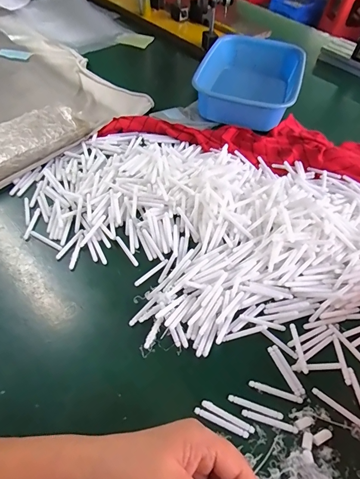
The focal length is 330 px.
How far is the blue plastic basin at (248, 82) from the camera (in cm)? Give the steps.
Opposite edges: (191, 82), (302, 82)
Real span ≈ 24.9 cm
Span in pixels = 302 - 191 = 111 px
Depth = focal length · real span / span in pixels = 330 · 24.9 / 111 = 74.0 cm
